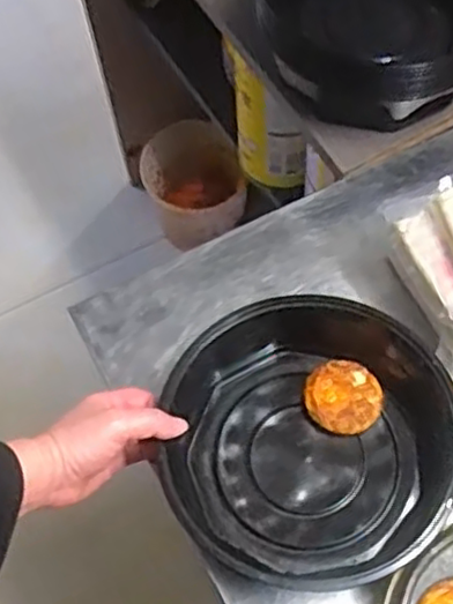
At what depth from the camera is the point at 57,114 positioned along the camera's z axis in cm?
185.8

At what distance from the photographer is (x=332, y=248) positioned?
70.1 cm

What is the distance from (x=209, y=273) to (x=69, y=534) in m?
0.79

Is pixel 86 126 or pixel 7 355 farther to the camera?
pixel 86 126

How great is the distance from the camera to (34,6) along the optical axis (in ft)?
6.47

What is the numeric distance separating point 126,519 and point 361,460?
0.81 meters

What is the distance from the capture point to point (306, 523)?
0.57 meters

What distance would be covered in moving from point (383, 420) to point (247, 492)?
0.13m

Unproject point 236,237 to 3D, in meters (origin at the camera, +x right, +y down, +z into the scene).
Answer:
(0.010, -0.057, 0.706)

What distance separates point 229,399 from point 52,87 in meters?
1.44

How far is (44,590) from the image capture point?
1.27 m

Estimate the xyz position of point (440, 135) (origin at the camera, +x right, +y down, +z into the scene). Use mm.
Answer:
(209, -160, 759)

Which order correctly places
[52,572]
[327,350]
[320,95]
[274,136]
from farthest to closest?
[52,572], [274,136], [320,95], [327,350]

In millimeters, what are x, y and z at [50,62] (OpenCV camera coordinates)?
(-406, -548, 1914)

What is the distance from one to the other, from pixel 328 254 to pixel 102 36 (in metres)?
0.89

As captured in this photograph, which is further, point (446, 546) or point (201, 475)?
point (201, 475)

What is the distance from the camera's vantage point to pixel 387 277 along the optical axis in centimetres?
69.7

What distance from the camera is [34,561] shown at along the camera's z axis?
1281mm

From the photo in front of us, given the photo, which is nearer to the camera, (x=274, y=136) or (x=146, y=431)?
(x=146, y=431)

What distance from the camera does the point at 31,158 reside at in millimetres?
1824

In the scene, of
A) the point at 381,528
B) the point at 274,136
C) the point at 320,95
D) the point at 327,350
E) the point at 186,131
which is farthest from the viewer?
the point at 186,131

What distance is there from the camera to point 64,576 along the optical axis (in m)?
1.28

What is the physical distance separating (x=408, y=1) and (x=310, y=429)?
418 millimetres
